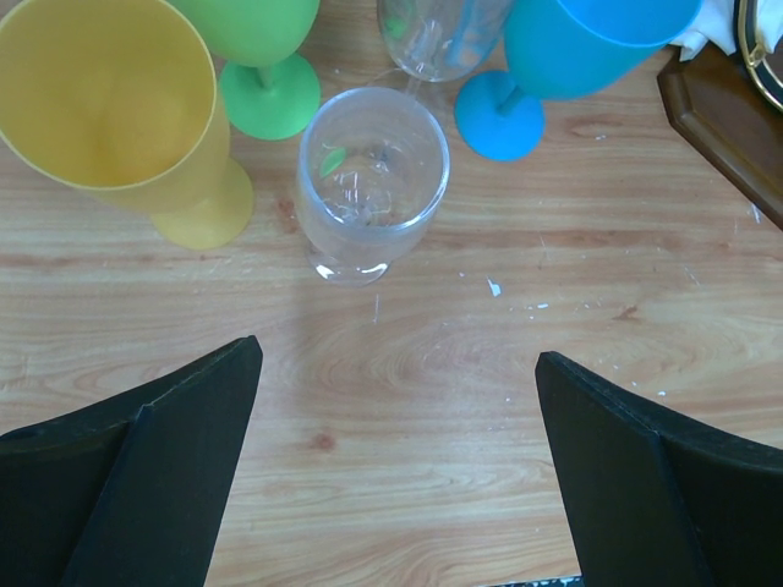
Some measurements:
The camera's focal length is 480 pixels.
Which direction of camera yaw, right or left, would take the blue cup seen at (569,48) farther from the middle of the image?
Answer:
left
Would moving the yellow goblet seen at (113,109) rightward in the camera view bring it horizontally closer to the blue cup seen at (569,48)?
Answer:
yes
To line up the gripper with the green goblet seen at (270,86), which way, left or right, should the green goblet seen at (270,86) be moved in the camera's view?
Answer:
right
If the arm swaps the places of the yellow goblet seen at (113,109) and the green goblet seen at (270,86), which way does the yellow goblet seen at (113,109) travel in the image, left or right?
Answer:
right
